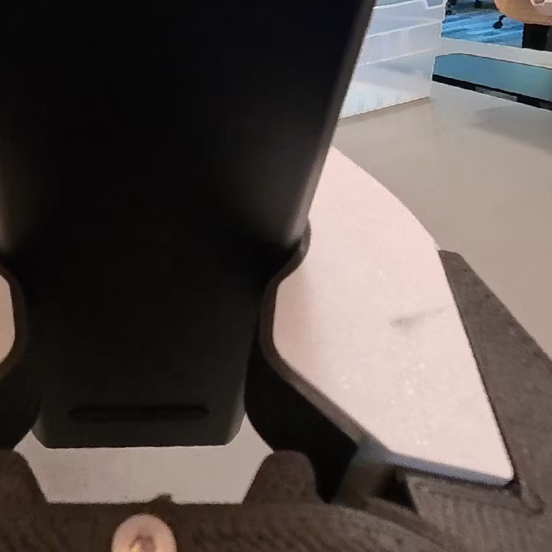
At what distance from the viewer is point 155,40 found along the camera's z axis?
0.188 ft

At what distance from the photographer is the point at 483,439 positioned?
7.6 centimetres

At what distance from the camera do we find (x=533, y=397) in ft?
0.266

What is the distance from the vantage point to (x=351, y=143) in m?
0.487

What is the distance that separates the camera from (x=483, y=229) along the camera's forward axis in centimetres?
35.7

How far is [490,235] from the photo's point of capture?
1.147 ft

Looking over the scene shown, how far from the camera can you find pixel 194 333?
0.321ft

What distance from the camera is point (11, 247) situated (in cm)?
7.7

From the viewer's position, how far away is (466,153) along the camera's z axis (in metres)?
0.457
